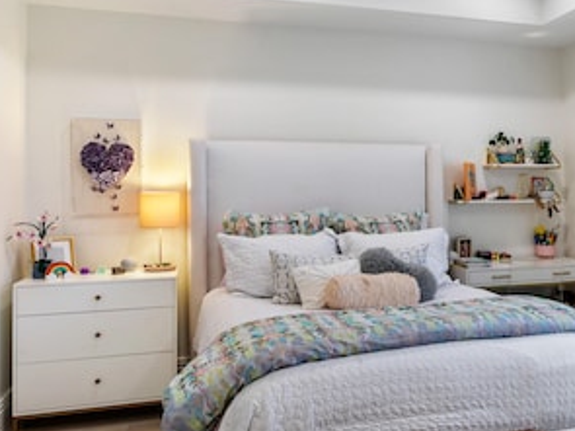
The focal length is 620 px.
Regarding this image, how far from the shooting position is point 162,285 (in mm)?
3755

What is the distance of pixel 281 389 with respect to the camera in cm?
206

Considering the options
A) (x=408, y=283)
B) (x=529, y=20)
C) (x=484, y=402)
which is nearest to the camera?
(x=484, y=402)

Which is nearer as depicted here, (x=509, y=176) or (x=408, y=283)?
(x=408, y=283)

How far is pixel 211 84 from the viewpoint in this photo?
4257mm

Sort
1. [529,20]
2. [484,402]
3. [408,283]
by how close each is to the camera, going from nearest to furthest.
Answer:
1. [484,402]
2. [408,283]
3. [529,20]

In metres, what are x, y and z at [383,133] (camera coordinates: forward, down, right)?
(4.41, -0.59, 0.70)

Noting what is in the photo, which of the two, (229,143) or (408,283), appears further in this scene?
(229,143)

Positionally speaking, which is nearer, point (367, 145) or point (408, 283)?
point (408, 283)

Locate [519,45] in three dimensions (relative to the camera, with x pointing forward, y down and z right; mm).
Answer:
(4534, -1324, 1799)

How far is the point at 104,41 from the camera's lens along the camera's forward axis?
4156mm

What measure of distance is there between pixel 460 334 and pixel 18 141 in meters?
2.90

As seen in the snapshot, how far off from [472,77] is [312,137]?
1.33 metres

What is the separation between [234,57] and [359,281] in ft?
6.48

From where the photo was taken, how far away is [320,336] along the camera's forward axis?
2.26 metres

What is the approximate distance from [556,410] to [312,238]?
6.05 feet

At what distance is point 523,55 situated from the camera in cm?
456

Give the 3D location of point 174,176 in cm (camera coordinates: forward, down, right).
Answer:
(423, -26, -70)

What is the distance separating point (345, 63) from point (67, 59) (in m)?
1.76

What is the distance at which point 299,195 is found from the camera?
13.6ft

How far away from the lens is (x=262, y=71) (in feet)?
14.1

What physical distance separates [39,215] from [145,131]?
79 cm

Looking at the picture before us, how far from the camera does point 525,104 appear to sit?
4.57 meters
